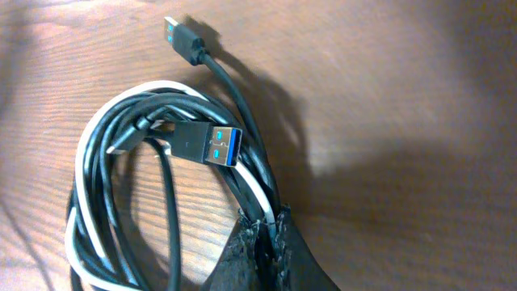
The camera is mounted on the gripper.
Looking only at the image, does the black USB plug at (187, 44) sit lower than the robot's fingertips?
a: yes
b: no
b

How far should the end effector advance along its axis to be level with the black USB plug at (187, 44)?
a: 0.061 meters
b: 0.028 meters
a

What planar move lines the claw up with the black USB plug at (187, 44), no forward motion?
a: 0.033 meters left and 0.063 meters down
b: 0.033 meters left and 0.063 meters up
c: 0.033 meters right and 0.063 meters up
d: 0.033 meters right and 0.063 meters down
b

